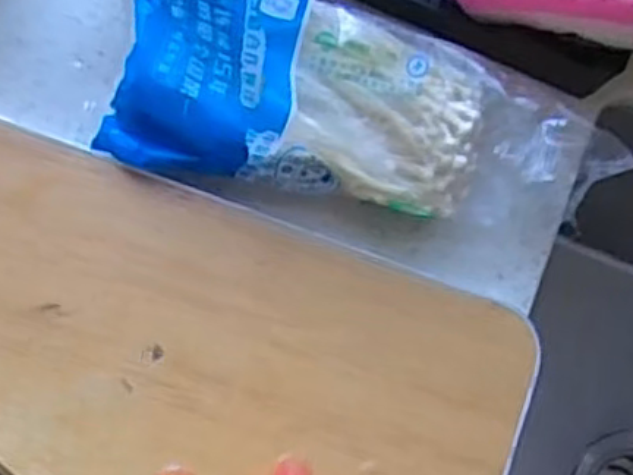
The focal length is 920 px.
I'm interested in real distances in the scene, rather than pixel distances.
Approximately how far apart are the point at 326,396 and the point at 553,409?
0.298 m

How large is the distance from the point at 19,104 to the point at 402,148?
178 millimetres

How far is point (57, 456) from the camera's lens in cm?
39.4

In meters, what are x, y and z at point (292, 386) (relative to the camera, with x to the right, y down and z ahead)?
(-0.011, 0.066, 0.408)

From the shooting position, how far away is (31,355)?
0.398 m

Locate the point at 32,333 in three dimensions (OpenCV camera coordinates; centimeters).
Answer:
(-12.0, 4.1, 40.0)

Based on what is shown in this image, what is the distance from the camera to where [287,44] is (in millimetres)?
410

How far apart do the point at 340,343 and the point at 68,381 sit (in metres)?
0.118

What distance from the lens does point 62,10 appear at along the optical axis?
1.473ft

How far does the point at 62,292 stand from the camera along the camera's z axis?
0.405 m

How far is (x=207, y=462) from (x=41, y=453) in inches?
2.72

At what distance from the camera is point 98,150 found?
1.377 ft

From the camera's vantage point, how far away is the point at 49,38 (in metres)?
0.448

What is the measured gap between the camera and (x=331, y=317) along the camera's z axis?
1.354ft

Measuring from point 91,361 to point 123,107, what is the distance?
0.110 meters

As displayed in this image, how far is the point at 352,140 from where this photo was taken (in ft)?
1.332

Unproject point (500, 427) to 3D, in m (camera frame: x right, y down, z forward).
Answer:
(0.084, 0.087, 0.409)

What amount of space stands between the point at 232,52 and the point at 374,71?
6.4 cm
